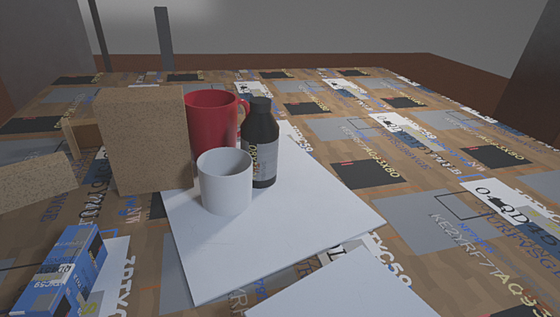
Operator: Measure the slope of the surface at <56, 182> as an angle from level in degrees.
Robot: 90
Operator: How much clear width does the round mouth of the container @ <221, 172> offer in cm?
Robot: 7
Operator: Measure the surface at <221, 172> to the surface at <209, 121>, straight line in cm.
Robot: 8
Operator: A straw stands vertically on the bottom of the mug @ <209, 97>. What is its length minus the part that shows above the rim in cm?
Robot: 10
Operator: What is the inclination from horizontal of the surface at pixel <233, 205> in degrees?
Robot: 88
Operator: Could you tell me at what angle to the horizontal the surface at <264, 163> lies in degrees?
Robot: 90
